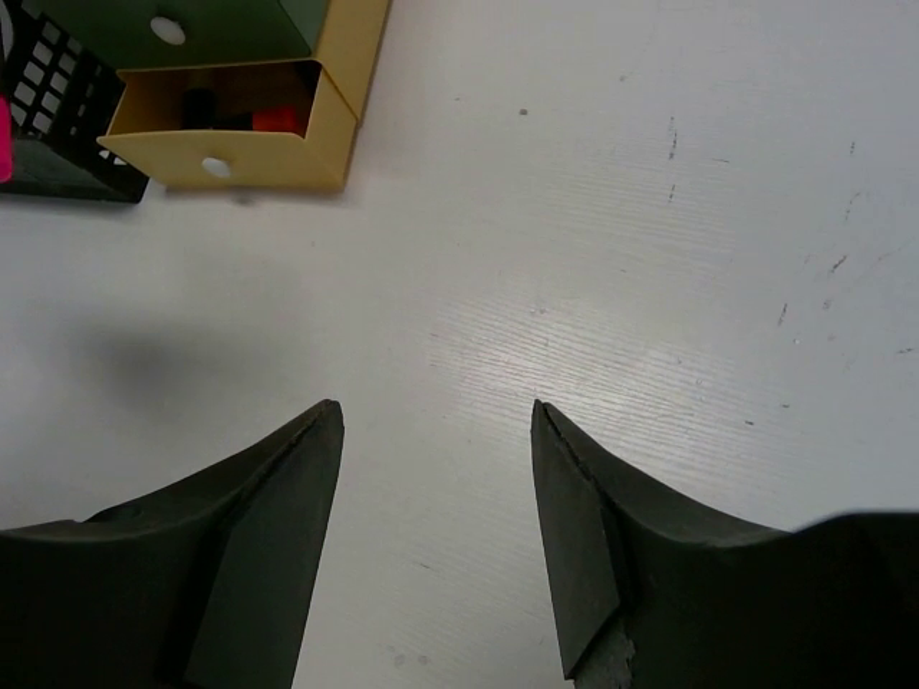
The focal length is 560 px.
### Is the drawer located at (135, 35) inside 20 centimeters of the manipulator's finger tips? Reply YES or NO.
NO

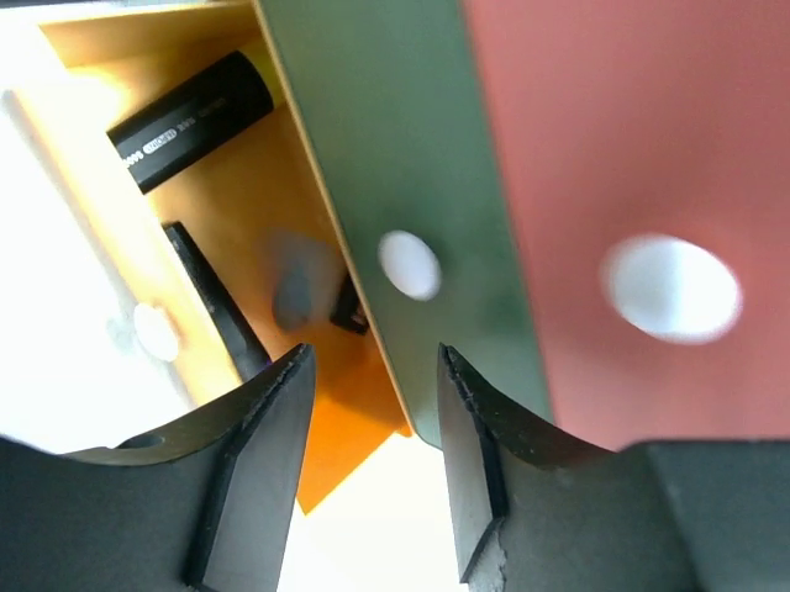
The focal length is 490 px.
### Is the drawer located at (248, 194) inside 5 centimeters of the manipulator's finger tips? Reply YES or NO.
NO

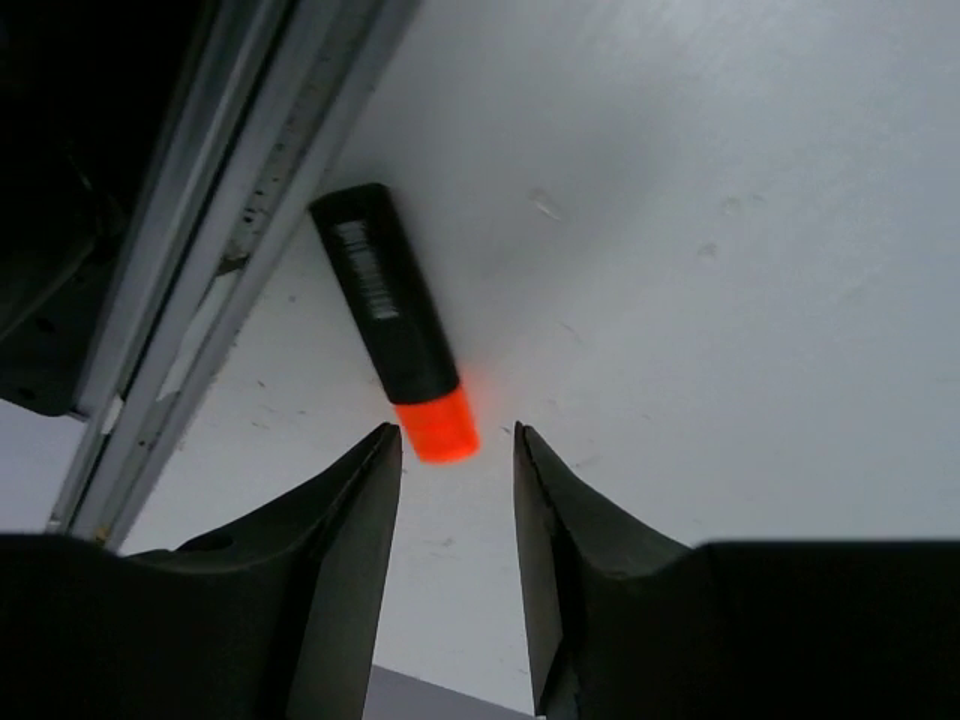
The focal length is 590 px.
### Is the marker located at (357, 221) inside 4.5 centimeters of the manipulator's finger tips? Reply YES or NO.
NO

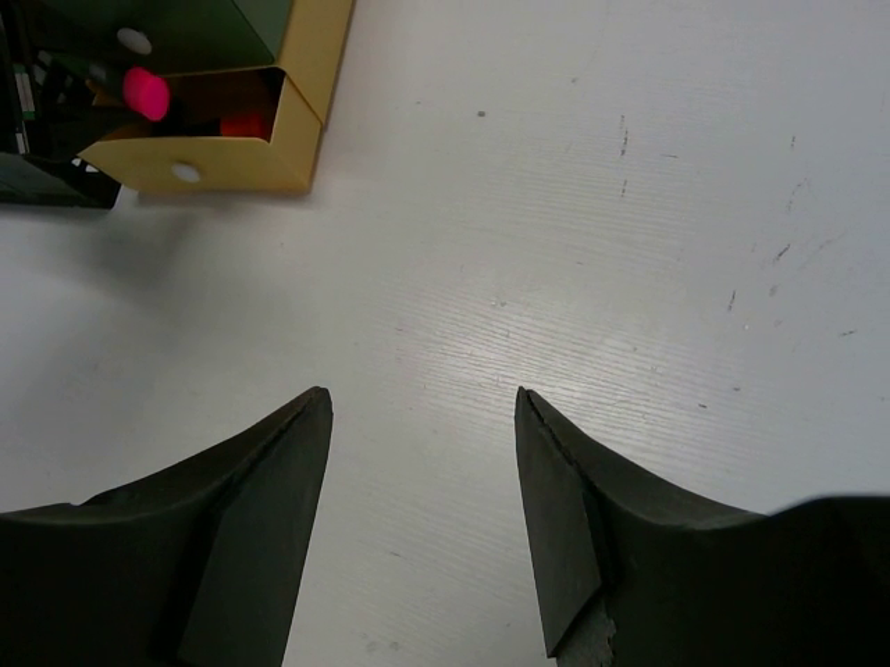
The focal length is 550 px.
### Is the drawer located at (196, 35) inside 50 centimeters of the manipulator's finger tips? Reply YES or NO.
YES

